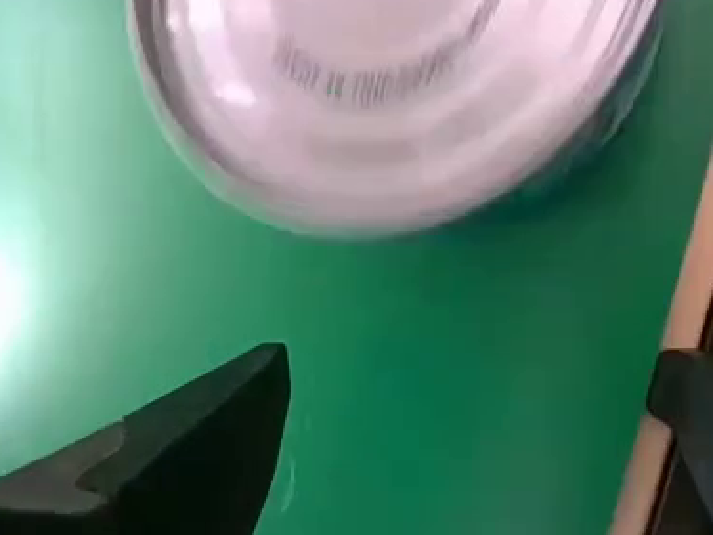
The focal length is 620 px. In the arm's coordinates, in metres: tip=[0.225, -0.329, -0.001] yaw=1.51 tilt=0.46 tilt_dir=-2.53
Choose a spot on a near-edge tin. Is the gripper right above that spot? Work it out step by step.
Near-edge tin: at (402, 44)
Spot straight below the gripper: (484, 366)
Gap right in the image ≈ -0.003 m
Gap up in the image ≈ 0.047 m
Image right, in the arm's axes = (cos(yaw), sin(yaw)) = (cos(1.51), sin(1.51)) = (0.061, 0.998)
Image up, in the arm's axes = (-sin(yaw), cos(yaw)) = (-0.998, 0.061)
Move = gap right × image right + gap up × image up = -0.003 × (0.061, 0.998) + 0.047 × (-0.998, 0.061) = (-0.047, 0.000) m
New position = tip + move = (0.225, -0.329) + (-0.047, 0.000) = (0.178, -0.329) m
Distance to move = √((-0.047)² + 0.000²) = 0.047 m
Lined up (within 0.02 m)? 0.047 ≥ 0.02, so no
